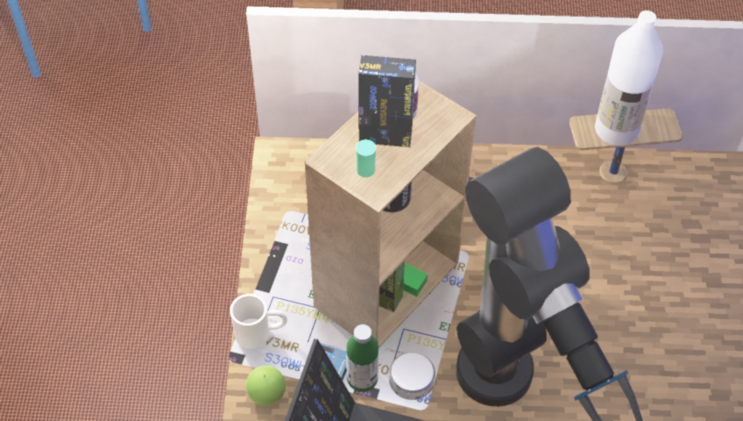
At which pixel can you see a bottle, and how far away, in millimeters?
(629, 82), 2197 millimeters

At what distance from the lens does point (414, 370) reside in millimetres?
2177

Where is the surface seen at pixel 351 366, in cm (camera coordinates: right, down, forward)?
(-3.5, 27.8, 212.3)

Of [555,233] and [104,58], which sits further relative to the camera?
[104,58]

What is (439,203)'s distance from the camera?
2.158 metres

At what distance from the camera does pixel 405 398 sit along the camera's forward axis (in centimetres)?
217.5

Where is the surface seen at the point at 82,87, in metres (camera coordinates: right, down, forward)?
(-0.892, -0.380, 3.664)

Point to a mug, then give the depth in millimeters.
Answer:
(252, 321), 2271 millimeters

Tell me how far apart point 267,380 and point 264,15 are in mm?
755

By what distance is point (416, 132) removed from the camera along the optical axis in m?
1.968

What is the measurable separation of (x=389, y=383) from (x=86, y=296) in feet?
4.291

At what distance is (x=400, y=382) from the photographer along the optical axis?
2.162m

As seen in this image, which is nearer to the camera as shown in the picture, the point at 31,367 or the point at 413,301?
the point at 413,301

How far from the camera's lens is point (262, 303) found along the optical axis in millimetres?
2206

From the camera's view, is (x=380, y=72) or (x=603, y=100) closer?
(x=380, y=72)

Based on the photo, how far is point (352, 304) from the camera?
2.167 m

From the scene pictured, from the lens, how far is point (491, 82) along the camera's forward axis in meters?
2.548

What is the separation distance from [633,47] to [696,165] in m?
0.462

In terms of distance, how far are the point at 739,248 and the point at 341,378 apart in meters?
0.868
